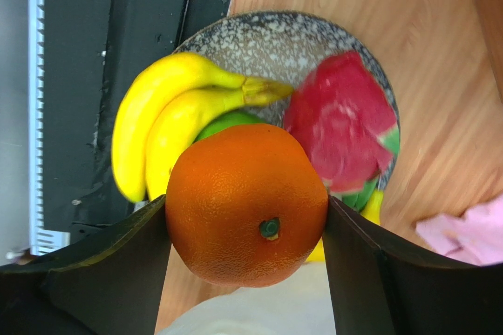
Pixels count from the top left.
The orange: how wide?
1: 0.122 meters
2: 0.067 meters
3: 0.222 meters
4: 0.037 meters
2
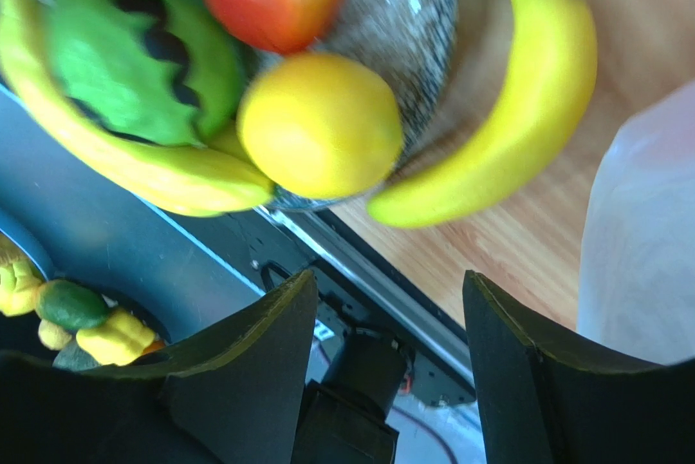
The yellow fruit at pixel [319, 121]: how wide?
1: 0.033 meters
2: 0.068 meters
2
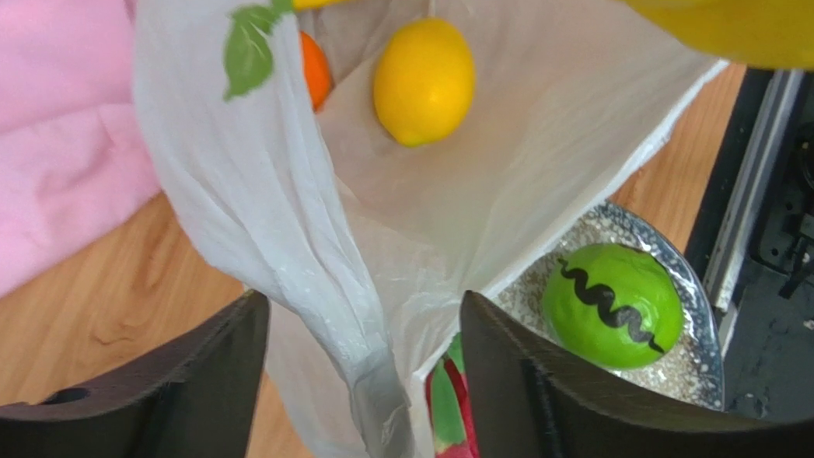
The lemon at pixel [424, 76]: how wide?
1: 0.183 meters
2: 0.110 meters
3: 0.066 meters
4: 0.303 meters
3
